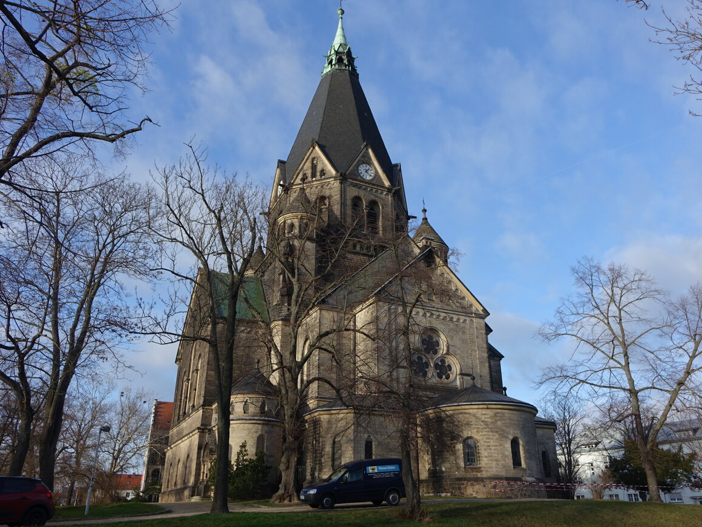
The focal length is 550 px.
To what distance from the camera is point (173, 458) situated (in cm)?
3738

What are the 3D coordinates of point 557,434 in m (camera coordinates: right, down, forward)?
(20.60, 17.02, 55.20)

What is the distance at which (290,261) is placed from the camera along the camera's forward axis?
35.1 metres

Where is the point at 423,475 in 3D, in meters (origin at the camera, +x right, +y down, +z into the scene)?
(3.39, 9.93, 25.91)

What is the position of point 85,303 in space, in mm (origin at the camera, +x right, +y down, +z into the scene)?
(-9995, 1509, 20852)

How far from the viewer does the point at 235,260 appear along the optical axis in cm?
1919

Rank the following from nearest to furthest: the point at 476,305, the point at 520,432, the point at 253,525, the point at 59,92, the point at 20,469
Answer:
1. the point at 59,92
2. the point at 253,525
3. the point at 20,469
4. the point at 520,432
5. the point at 476,305

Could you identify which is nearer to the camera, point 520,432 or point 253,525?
point 253,525

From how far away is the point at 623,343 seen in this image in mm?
23032

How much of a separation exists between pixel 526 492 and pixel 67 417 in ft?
74.3

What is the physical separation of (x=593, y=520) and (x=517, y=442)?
8.45 meters

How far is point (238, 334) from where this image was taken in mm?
34446

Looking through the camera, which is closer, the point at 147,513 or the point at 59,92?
the point at 59,92

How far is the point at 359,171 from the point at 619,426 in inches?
1004

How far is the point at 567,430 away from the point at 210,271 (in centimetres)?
4383

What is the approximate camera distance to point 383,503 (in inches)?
770

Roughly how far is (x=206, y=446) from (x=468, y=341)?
609 inches

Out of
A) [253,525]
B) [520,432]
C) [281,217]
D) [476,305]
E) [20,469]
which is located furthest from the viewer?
[281,217]

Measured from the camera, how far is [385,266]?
2882 centimetres

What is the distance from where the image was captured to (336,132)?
43.7 metres

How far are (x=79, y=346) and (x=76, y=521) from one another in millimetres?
5748

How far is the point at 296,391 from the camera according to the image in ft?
72.9
